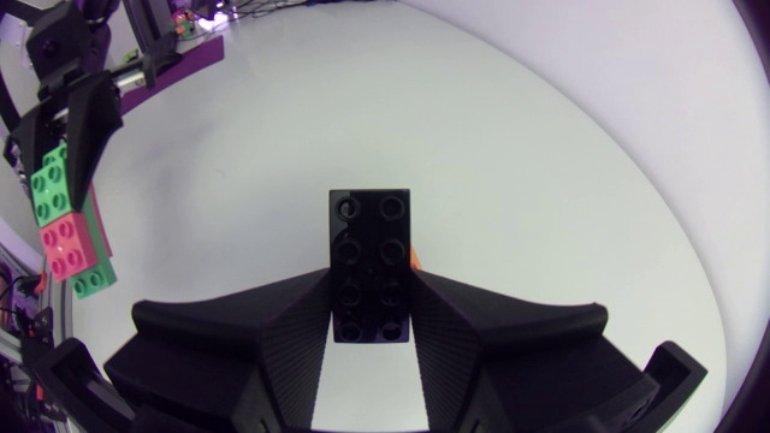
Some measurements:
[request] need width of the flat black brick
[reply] 3 cm
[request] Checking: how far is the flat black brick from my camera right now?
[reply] 10 cm
